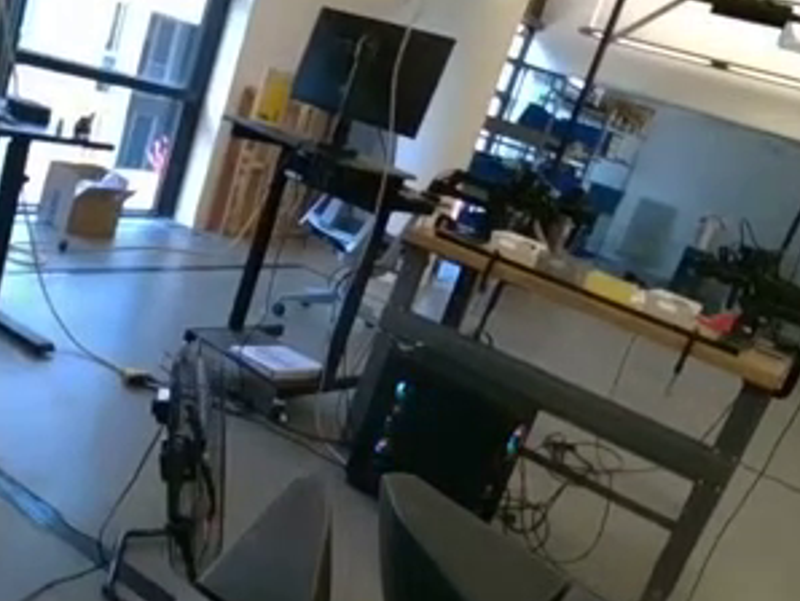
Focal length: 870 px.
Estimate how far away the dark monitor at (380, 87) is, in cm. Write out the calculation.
Physical size ≈ 50.3 cm
Endpoints: (300, 67), (430, 100)
Apparent size = √((430 − 300)² + (100 − 67)²) = 134 px
Distance from the camera = focal length × physical size / apparent size = 870 × 50.3 / 134 = 326.6 cm
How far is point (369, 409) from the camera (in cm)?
290.1
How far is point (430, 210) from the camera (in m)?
3.39
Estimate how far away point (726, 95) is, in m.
4.55
